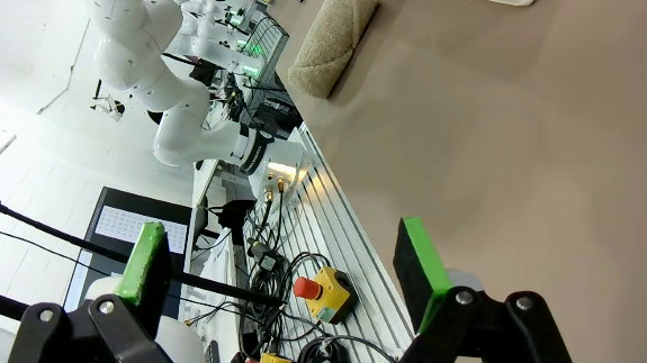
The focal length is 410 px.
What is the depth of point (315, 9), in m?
1.088
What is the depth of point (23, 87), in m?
4.265
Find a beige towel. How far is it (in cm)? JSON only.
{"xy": [333, 37], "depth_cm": 70.7}
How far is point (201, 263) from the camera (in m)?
1.529
